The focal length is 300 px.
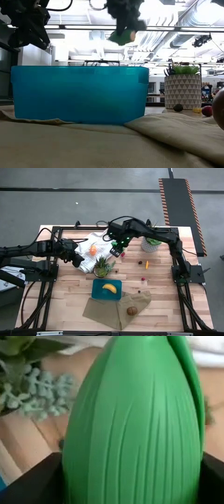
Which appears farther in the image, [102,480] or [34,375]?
[34,375]

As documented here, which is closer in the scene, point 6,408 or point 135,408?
point 135,408

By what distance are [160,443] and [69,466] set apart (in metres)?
0.028

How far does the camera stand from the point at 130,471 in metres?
0.078

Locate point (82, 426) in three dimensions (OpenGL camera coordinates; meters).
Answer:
(-0.008, -0.002, -0.083)

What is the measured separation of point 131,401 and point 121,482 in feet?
0.070

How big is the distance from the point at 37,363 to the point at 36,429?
0.092 m

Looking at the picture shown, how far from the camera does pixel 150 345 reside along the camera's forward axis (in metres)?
0.079

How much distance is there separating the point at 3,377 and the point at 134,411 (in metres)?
0.206

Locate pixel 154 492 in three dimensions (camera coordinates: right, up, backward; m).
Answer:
(0.011, -0.019, -0.080)

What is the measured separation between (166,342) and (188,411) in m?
0.021

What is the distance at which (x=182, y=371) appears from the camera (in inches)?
3.37

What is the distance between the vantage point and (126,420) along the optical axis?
0.252 ft

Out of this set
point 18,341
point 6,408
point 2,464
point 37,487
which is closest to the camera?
point 37,487

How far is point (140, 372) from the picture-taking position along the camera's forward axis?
0.254 ft

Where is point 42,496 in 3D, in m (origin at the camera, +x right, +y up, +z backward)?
(-0.018, -0.020, -0.076)

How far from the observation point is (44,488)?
78 mm

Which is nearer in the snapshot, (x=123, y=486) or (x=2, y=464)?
(x=123, y=486)

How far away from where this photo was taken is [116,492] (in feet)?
0.259

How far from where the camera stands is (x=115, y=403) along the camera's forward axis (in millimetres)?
78

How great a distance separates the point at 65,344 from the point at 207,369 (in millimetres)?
153

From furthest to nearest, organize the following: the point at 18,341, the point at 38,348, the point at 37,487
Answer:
the point at 38,348, the point at 18,341, the point at 37,487

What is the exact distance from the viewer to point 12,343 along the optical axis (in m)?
0.227
